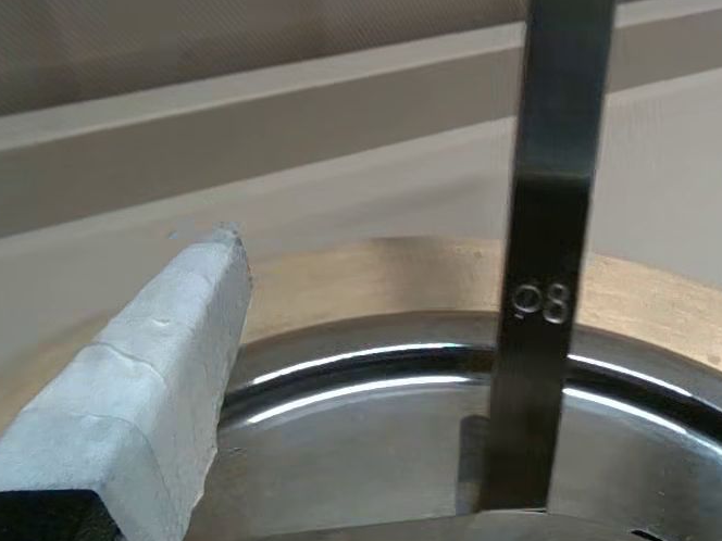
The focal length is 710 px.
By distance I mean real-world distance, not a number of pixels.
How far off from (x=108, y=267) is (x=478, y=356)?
109 mm

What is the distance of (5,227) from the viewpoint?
0.218m

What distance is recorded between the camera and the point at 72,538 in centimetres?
7.3

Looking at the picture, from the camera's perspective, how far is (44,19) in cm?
20.8

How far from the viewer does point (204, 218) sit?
22.3 cm

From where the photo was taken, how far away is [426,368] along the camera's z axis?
174 mm

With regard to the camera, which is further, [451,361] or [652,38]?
[652,38]

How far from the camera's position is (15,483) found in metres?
0.079

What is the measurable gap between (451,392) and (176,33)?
0.137 metres

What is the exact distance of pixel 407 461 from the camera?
0.159 metres

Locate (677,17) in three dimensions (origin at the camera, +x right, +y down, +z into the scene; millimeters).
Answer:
(119, -95, 253)

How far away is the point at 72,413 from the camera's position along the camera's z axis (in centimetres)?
8.7

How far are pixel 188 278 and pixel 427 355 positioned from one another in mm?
77

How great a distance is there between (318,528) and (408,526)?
0.019m

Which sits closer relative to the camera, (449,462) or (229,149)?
(449,462)

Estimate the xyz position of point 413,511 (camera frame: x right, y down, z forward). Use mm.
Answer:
(12, 52, 150)

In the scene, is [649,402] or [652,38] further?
[652,38]
